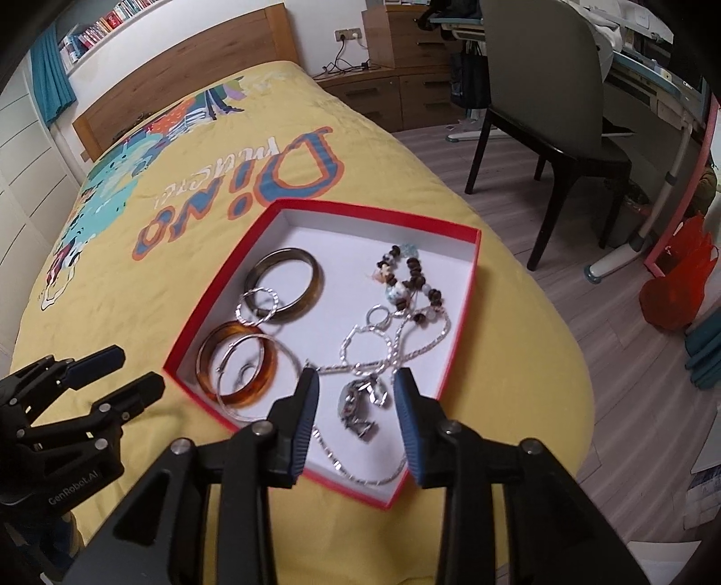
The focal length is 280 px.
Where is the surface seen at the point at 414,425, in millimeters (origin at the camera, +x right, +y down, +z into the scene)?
(18, 39, 80)

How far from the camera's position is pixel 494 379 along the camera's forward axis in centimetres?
17.4

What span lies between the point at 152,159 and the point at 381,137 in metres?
0.810

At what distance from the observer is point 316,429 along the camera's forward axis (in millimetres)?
177

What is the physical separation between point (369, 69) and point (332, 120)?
1151mm

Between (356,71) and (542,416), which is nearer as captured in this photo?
(542,416)

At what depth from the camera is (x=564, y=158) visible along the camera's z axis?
1.573ft

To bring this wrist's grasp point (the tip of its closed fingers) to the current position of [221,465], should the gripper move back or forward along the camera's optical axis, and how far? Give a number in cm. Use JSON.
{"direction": "back", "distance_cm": 6.6}

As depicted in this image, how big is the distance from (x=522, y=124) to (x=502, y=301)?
0.707 metres

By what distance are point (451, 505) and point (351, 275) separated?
0.675 ft

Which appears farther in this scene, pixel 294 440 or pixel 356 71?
pixel 356 71

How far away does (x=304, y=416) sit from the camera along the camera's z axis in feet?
0.298

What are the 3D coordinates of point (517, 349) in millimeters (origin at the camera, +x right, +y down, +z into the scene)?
(123, 35, 183)

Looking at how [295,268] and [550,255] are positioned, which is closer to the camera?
[295,268]

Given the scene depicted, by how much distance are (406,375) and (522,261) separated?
0.884 meters

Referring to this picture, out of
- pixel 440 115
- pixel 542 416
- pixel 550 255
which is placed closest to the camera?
pixel 542 416

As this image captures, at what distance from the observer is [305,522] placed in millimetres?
140

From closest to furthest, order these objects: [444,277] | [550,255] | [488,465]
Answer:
1. [488,465]
2. [444,277]
3. [550,255]

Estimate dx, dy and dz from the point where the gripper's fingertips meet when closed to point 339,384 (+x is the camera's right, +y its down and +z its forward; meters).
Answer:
(-0.013, 0.022, 0.063)

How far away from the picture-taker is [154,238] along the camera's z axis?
13.58 inches

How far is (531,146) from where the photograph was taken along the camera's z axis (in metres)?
0.557

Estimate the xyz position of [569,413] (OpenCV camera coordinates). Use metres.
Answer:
(0.164, 0.085, 0.153)

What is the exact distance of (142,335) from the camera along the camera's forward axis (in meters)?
0.248

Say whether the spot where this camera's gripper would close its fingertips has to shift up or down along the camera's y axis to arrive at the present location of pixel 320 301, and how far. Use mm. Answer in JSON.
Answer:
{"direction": "up", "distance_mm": 38}

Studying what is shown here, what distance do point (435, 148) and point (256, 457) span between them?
1537mm

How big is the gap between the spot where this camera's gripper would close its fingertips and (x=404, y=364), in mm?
71

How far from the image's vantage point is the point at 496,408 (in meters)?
0.162
